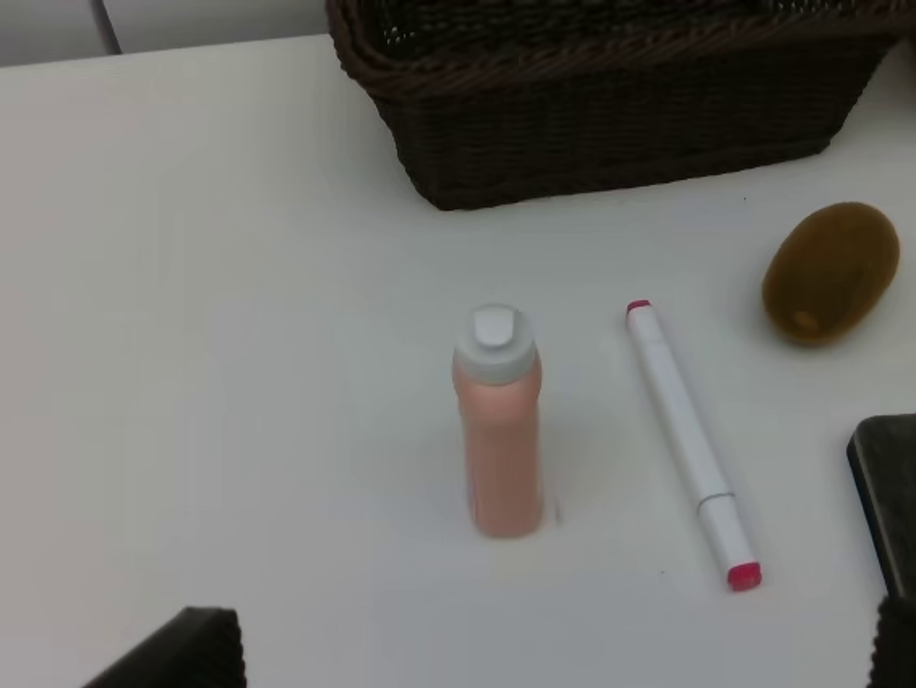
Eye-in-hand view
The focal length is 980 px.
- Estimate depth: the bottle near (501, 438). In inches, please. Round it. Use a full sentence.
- Relative to the camera, the bottle near (501, 438) sits at a depth of 15in.
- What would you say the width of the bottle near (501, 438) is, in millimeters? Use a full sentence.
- The physical width of the bottle near (501, 438) comes out to 30mm.
